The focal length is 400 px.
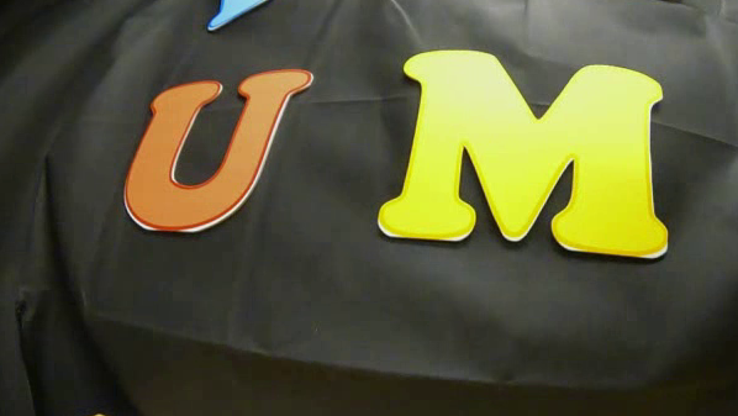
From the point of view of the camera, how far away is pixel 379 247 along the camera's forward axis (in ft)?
1.363

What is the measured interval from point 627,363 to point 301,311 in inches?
14.01

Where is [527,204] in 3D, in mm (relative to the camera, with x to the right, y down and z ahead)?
(167, -9, 399)

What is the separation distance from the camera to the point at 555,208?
392mm

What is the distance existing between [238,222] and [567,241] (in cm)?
37.2

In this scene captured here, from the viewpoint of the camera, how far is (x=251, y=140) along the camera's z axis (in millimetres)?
499

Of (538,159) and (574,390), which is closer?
(574,390)

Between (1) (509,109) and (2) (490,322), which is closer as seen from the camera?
(2) (490,322)

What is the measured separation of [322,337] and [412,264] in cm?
12.7

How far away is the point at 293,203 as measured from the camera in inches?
17.87

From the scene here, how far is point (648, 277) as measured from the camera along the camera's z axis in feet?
1.119

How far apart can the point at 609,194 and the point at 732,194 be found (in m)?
0.186

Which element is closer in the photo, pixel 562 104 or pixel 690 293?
pixel 690 293

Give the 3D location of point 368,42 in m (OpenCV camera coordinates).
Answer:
(-0.019, -0.274, 0.533)

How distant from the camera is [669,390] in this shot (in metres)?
0.290

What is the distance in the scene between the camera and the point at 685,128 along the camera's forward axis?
394 mm

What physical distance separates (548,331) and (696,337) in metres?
0.186

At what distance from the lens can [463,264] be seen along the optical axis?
0.391 m

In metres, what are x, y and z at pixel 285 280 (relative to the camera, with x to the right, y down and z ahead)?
(-0.093, 0.084, 0.419)

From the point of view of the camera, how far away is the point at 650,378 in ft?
0.987

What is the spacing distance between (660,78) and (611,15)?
0.167m
